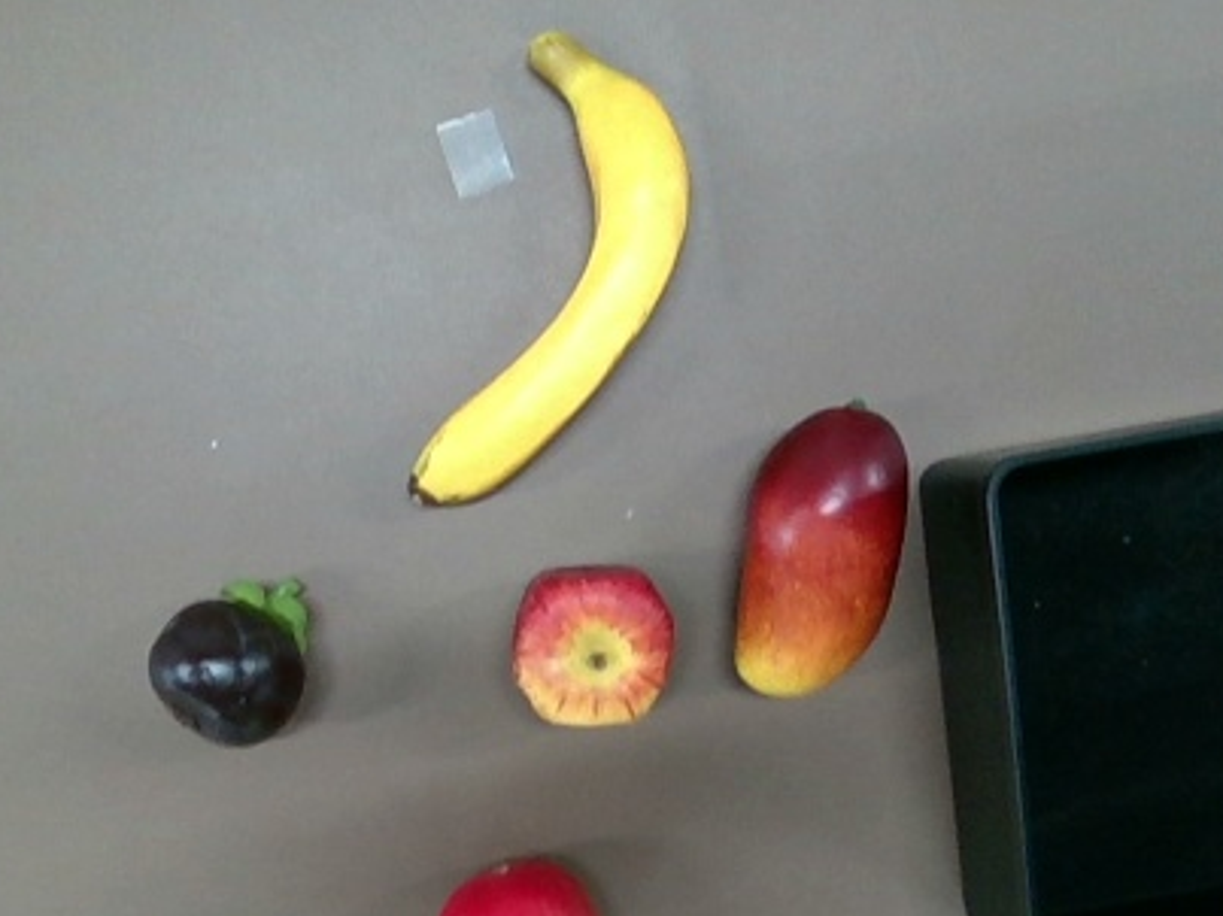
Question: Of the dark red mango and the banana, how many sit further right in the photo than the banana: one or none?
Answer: one

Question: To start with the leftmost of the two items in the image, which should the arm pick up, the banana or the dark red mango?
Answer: the banana

